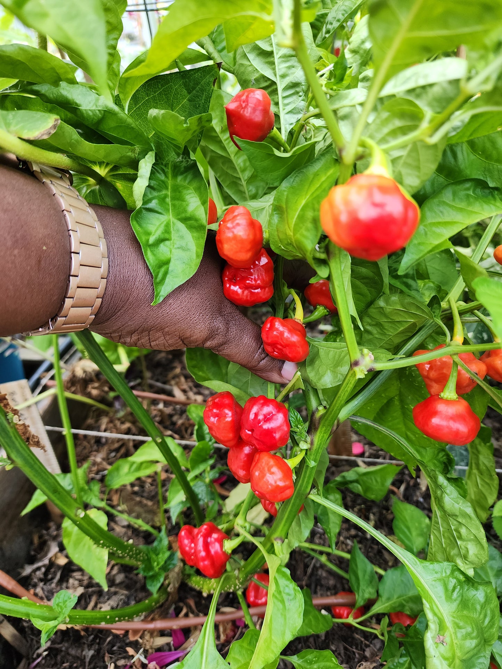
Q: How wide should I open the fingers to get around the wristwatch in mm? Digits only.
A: 17
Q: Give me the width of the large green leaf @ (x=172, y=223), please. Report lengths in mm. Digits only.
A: 33
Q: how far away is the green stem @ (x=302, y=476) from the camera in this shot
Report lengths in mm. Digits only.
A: 282
